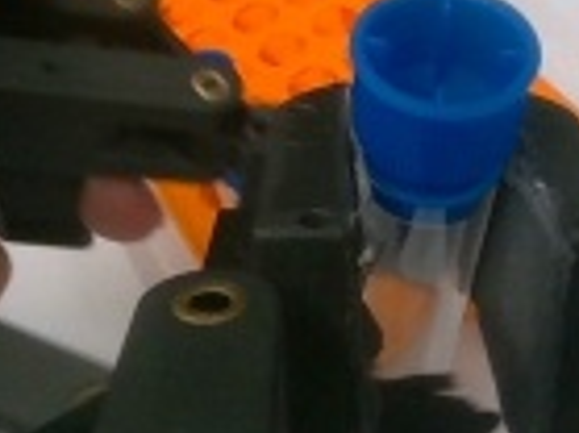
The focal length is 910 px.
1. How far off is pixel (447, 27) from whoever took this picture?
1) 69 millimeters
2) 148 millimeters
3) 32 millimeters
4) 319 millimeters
1
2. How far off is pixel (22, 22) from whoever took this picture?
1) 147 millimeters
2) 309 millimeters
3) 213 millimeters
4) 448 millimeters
1
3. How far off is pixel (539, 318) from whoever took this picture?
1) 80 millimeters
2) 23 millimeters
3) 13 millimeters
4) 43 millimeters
1
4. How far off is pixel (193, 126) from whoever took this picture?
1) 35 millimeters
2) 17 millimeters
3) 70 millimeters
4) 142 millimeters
4
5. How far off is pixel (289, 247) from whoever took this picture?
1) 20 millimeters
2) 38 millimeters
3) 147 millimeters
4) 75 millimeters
4
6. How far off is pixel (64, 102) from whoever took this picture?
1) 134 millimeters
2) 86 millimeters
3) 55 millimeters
1
